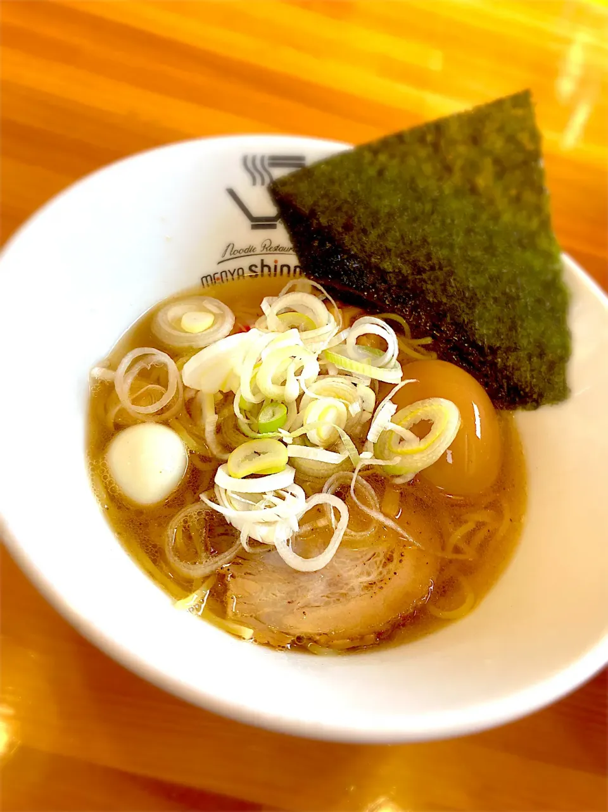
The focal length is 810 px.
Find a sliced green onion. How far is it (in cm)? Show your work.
Position in the image: (415, 446)
Edges: (384, 465), (455, 404)
Span in the image = sqrt((455 - 384)**2 + (465 - 404)**2) = 94 px
Actual span ~ 3.3 cm
Distance = focal length * actual span / span in the image = 810 * 3.3 / 94 = 28.4 cm
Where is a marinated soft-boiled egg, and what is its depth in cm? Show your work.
Position in the image: (472, 433)
Edges: (432, 361), (482, 489)
Span in the image = sqrt((482 - 432)**2 + (489 - 361)**2) = 137 px
Actual span ~ 5.0 cm
Distance = focal length * actual span / span in the image = 810 * 5.0 / 137 = 29.6 cm
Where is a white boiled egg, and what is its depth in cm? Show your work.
Position in the image: (147, 462)
Edges: (141, 423), (152, 504)
Span in the image = sqrt((152 - 141)**2 + (504 - 423)**2) = 82 px
Actual span ~ 2.8 cm
Distance = focal length * actual span / span in the image = 810 * 2.8 / 82 = 27.7 cm
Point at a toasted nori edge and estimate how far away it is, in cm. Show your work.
Position in the image: (446, 242)
Edges: (346, 152), (568, 356)
Span in the image = sqrt((568 - 346)**2 + (356 - 152)**2) = 301 px
Actual span ~ 11.3 cm
Distance = focal length * actual span / span in the image = 810 * 11.3 / 301 = 30.4 cm
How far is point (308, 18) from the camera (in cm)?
39.3
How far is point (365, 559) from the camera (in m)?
0.28
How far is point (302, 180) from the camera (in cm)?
29.2
